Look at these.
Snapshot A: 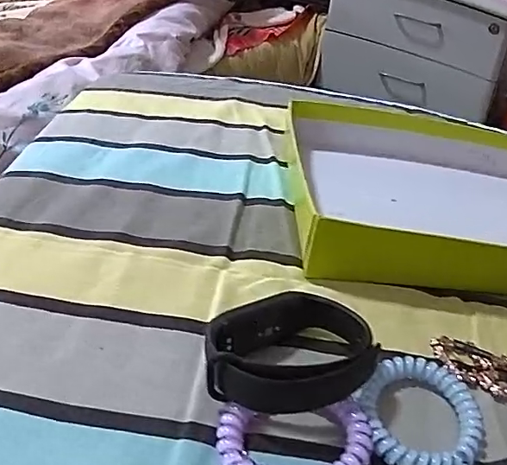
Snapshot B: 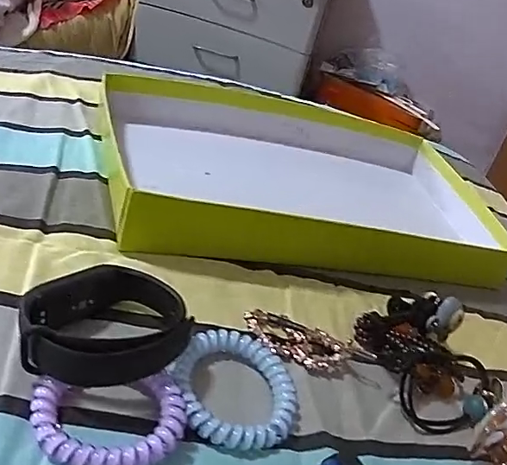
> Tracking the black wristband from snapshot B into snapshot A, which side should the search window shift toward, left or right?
right
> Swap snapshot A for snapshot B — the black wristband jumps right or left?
left
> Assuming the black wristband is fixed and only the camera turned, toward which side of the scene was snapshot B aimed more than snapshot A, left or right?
right
